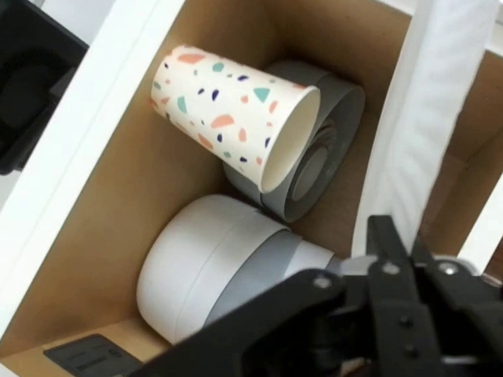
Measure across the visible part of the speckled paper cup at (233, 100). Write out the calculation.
True span ~ 6.9 cm
Endpoints: (216, 155), (245, 66)
Apparent span = sqrt((245 - 216)**2 + (155 - 66)**2) = 94 px
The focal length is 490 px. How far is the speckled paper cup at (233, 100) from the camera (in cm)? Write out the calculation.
Distance = focal length * true span / apparent span = 490 * 6.9 / 94 = 36.0 cm
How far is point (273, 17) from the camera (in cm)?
48.3
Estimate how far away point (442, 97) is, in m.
0.155
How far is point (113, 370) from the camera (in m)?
0.425
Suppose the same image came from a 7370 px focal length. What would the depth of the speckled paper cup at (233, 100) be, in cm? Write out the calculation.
Distance = focal length * true span / apparent span = 7370 * 6.9 / 94 = 541.0 cm
